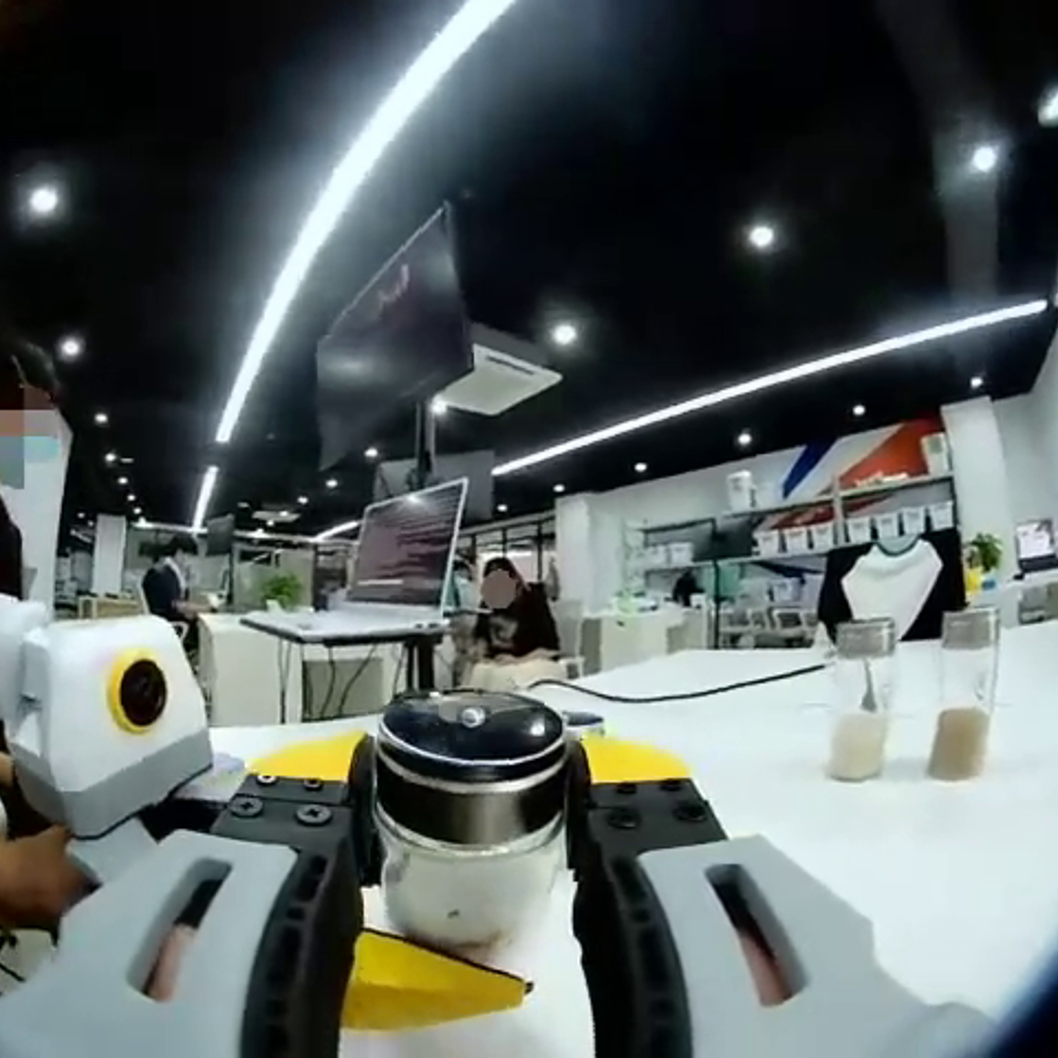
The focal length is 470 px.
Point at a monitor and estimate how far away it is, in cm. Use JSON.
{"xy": [408, 538], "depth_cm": 86.0}
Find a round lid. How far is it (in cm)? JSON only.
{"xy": [461, 737], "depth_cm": 10.1}
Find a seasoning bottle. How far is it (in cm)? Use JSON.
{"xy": [858, 640], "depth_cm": 24.2}
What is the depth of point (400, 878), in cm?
9.3
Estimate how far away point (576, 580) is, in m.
5.638
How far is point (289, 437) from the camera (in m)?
4.983
